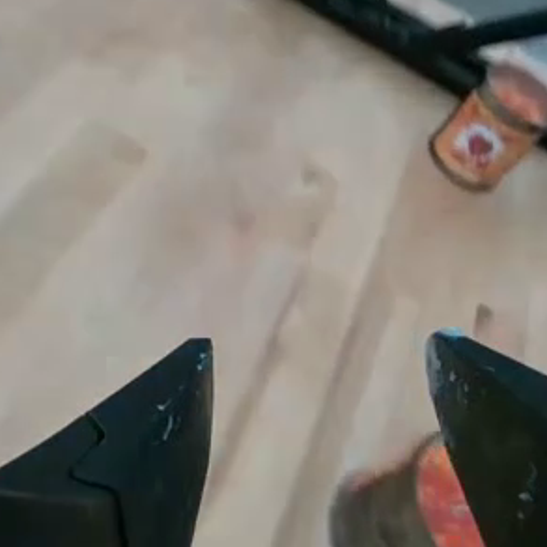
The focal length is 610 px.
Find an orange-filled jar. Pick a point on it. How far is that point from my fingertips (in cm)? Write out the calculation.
Where the fingertips would meet: at (316, 356), depth ≈ 11.0 cm
Orange-filled jar: at (486, 139), depth ≈ 52.3 cm
Forward = object depth - fingertip depth = 52.3 - 11.0 = 41.3 cm
Right of the fingertips ≈ 18.6 cm
Down from the fingertips ≈ -11.6 cm
Distance = √(forward² + right² + down²) = √(41.3² + 18.6² + (-11.6)²) = 46.8 cm
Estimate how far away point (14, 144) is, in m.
0.409
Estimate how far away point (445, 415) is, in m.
0.099
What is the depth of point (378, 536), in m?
0.302
